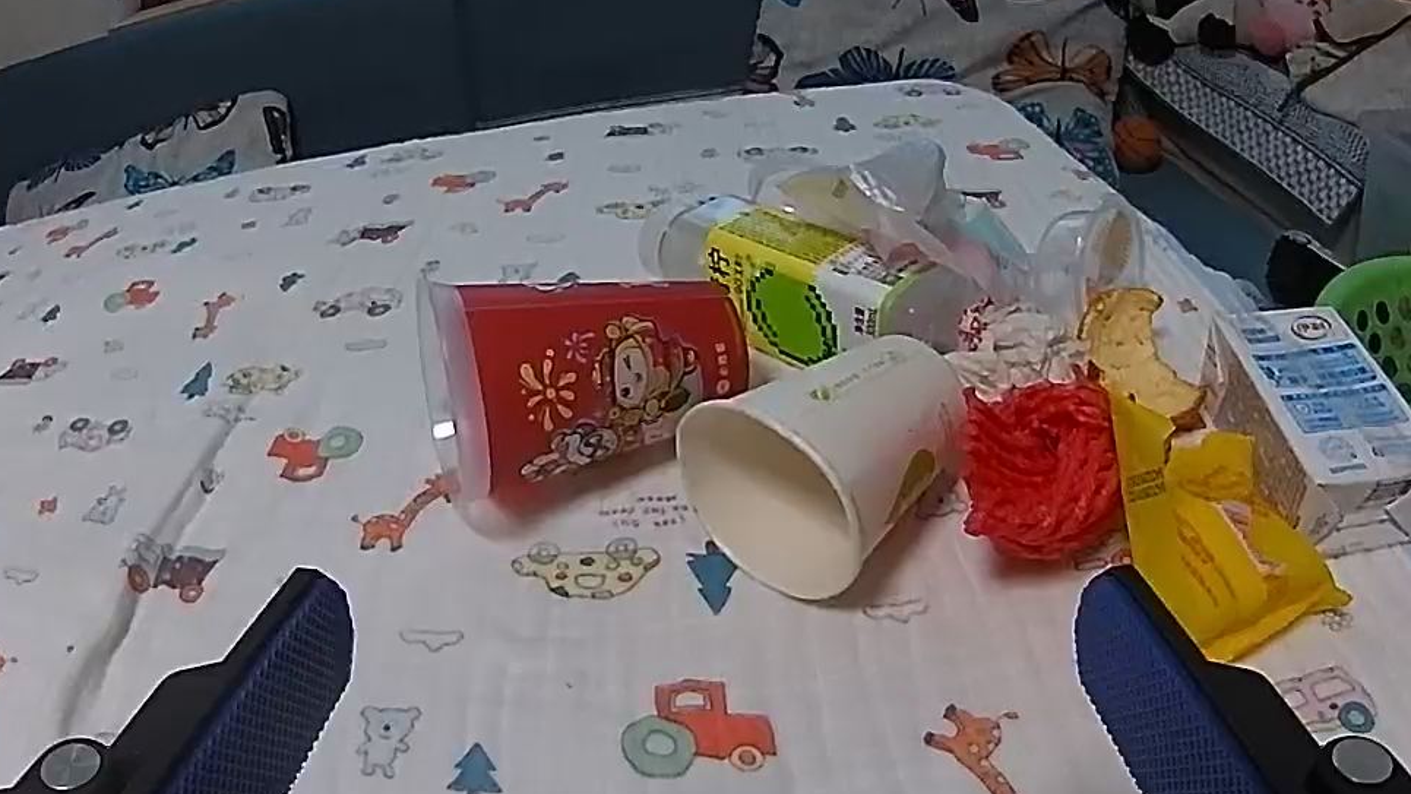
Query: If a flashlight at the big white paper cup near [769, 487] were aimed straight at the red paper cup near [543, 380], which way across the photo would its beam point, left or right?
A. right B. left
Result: B.
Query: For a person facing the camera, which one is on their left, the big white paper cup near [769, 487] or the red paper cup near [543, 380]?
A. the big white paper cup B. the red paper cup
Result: A.
